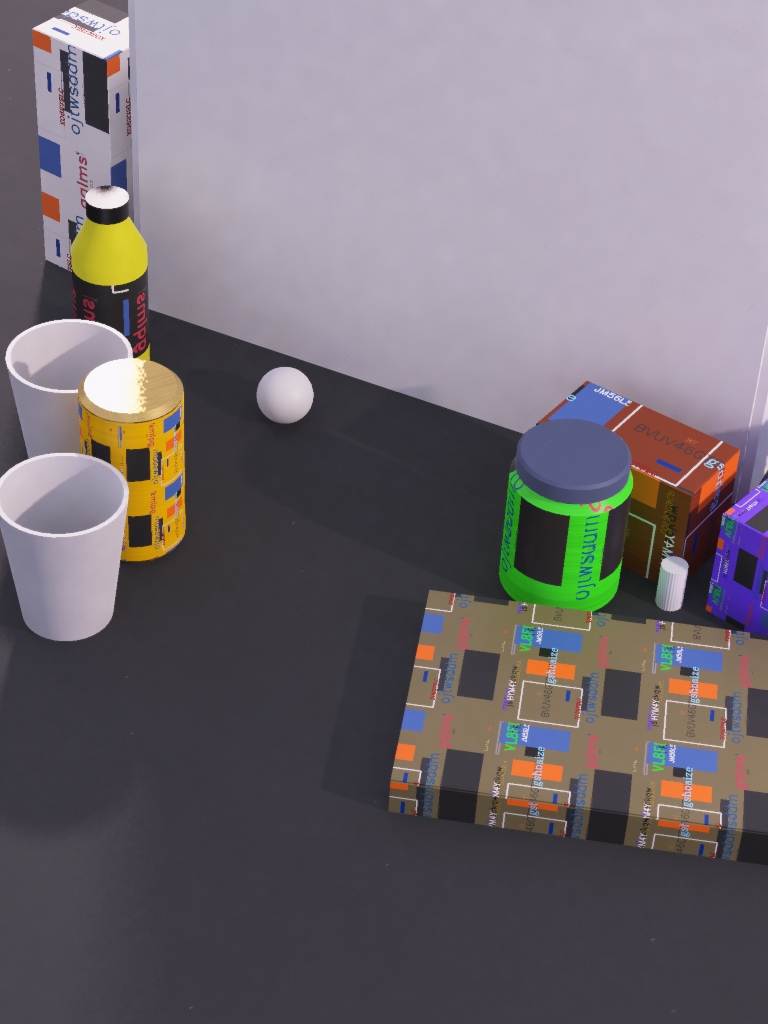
- Let me know the depth of the cup at <70, 564>. I need it in feet. Leave out the unit.
= 4.5
- camera to the spot at <753, 840> longer than camera to the ball at <284, 395>?
= no
- What depth would a depth sensor at the camera report for the jar at <566, 515>? I need it in feet. Leave out the unit.
= 4.6
- Which one is farther, camera-wise: the spot at <289, 454> or the spot at <560, 894>?
= spot at <289, 454>
